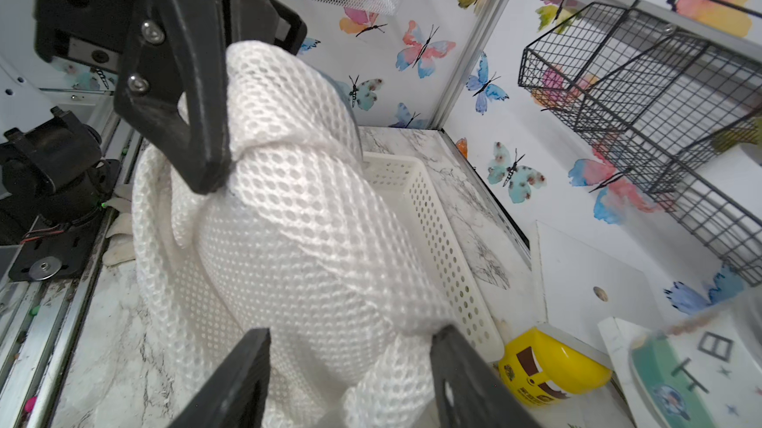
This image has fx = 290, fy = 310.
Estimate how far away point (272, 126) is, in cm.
7.5
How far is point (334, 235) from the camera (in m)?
0.069
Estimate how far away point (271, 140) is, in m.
0.075
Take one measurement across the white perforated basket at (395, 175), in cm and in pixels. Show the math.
Actual size ≈ 33.5 cm
Edge pixels: (384, 154), (503, 346)
Size in the image = √((503 - 384)² + (346 - 154)²) = 226 px
